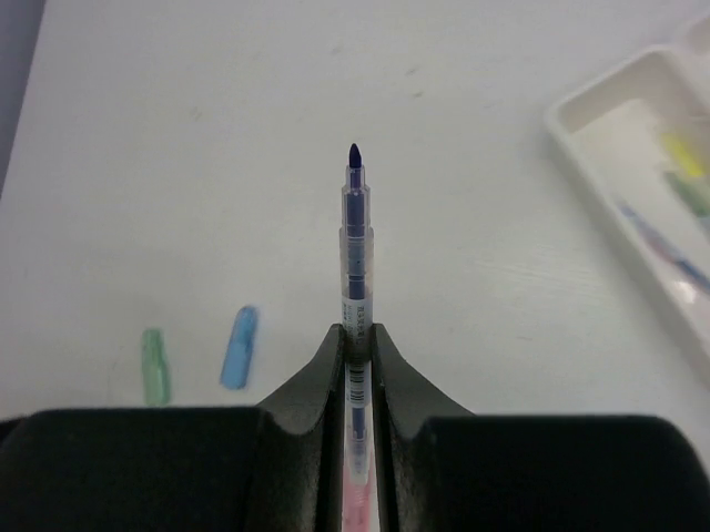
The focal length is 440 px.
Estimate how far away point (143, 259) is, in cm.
50.5
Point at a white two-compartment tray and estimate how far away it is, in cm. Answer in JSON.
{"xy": [607, 128], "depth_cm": 36.8}
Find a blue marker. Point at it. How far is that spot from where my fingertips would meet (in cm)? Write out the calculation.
Where the fingertips would meet: at (359, 325), depth ≈ 14.9 cm
Blue marker: at (235, 370), depth ≈ 44.0 cm
Forward = object depth − fingertip depth = 44.0 − 14.9 = 29.1 cm
Right of the fingertips ≈ -12.8 cm
Down from the fingertips ≈ 8.1 cm
Straight-line distance = √(forward² + right² + down²) = √(29.1² + (-12.8)² + 8.1²) = 32.8 cm
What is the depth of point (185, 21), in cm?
52.6
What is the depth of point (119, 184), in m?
0.528
